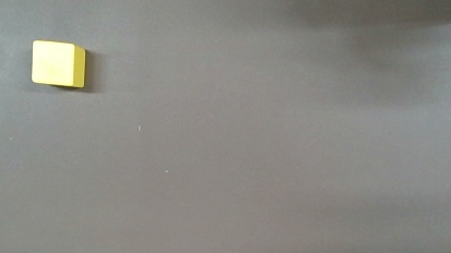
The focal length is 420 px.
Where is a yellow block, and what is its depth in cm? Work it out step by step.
Location: (57, 61)
Edge pixels: (33, 61), (84, 66)
Span in the image = sqrt((84 - 33)^2 + (66 - 61)^2) = 51 px
True span: about 6.1 cm
Distance from the camera = focal length * true span / span in the image = 420 * 6.1 / 51 = 50.2 cm
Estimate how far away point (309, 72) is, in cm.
55.2
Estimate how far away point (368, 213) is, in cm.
58.5
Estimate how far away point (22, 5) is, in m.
0.536
